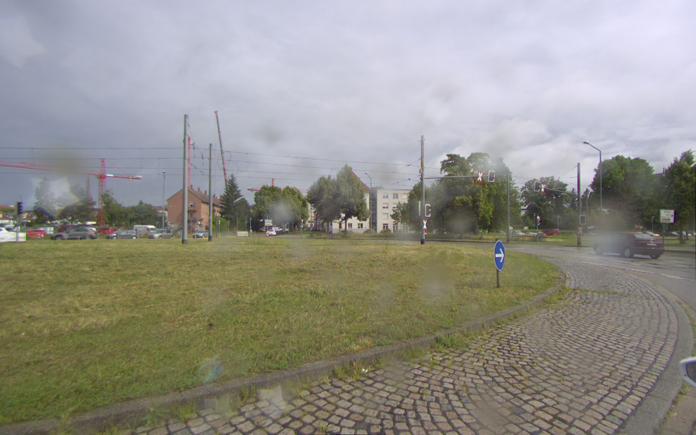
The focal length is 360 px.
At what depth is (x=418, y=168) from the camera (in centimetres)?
2933

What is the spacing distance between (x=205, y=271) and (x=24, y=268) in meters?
4.43

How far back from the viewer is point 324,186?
6135cm

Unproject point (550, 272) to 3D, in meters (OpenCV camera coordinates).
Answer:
(5.30, 1.34, 9.49)

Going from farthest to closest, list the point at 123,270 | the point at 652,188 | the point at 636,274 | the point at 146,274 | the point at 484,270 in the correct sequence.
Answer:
the point at 652,188, the point at 636,274, the point at 484,270, the point at 123,270, the point at 146,274

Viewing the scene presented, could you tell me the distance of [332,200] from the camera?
203 ft

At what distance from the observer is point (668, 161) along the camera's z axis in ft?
127

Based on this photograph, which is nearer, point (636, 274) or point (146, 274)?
point (146, 274)

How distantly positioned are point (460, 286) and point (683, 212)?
44.7 metres

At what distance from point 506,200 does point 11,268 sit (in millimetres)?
65663

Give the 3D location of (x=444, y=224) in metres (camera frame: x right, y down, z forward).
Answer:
(17.91, 0.77, 68.11)

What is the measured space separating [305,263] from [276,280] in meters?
2.16

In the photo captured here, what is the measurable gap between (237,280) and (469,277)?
16.9 ft

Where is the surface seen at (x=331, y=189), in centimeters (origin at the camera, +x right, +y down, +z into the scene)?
(-319, -492, 5937)

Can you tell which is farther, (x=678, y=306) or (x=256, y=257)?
(x=256, y=257)

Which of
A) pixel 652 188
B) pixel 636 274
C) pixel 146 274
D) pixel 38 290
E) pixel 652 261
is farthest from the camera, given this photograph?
pixel 652 188

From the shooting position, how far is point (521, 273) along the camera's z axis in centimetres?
911

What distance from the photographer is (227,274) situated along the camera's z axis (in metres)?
8.28

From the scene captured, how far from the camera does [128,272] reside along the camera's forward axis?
8.09m

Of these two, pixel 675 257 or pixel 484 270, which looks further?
pixel 675 257

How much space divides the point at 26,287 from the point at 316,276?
5273mm

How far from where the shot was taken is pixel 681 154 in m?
38.7

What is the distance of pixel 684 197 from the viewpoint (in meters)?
38.8
